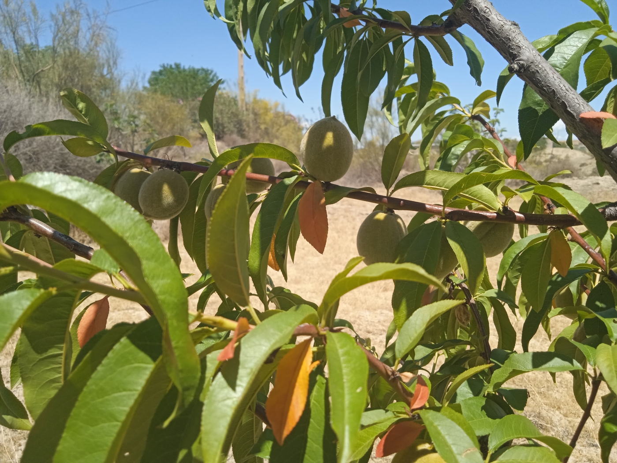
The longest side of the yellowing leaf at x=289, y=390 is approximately five centimetres.
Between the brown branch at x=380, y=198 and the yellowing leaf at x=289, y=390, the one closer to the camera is the yellowing leaf.
